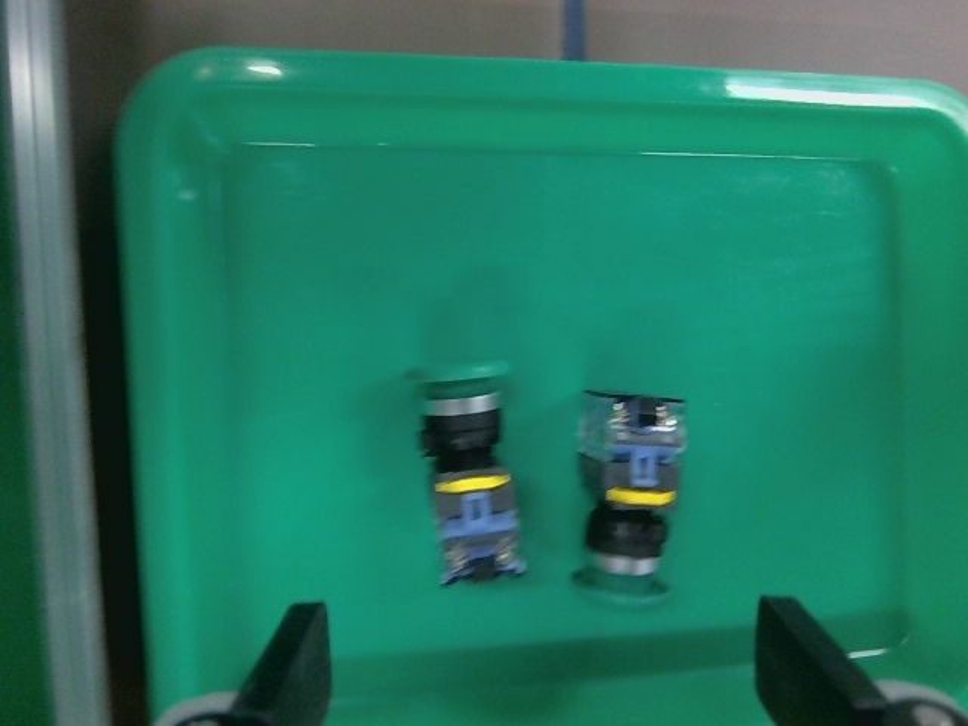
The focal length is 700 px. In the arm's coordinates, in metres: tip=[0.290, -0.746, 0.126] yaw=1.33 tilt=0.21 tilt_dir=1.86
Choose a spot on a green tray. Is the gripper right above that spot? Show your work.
Green tray: pixel (728, 241)
Spot straight below the gripper: (479, 534)
Offset right in the picture: about 0.111 m
Offset up in the picture: about 0.109 m
Picture right, in the arm's axes = (cos(yaw), sin(yaw)) = (cos(1.33), sin(1.33)) = (0.238, 0.971)
Picture up, in the arm's axes = (-sin(yaw), cos(yaw)) = (-0.971, 0.238)
Move = offset right * picture right + offset up * picture up = 0.111 * (0.238, 0.971) + 0.109 * (-0.971, 0.238) = (-0.079, 0.134) m
Target = tip + move = (0.290, -0.746) + (-0.079, 0.134) = (0.211, -0.612) m
Distance to move = sqrt((-0.079)^2 + 0.134^2) = 0.156 m
Lined up (within 0.02 m)? 0.156 >= 0.02, so no
